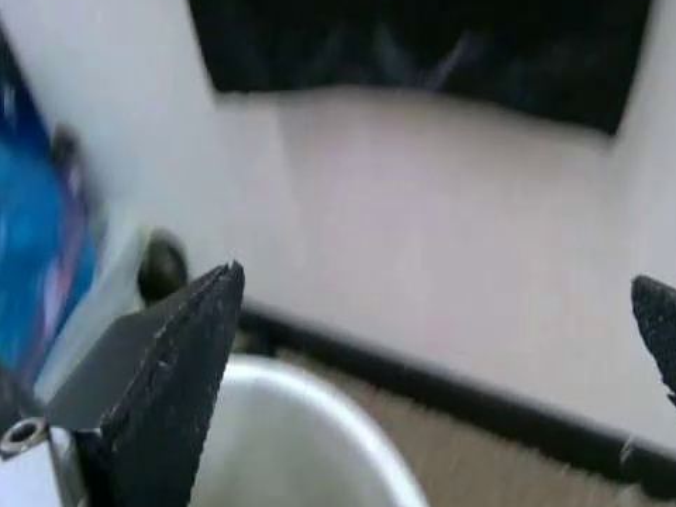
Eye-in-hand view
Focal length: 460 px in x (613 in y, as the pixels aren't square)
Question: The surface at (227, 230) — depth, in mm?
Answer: roughly 568 millimetres

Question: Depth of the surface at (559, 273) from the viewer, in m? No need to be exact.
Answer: roughly 0.37 metres

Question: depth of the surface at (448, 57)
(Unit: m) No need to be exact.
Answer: roughly 0.30 metres

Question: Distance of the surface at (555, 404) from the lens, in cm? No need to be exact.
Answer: roughly 43 centimetres

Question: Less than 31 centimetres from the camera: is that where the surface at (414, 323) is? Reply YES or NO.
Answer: NO

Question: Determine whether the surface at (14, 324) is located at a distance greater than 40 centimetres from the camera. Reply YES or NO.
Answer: YES

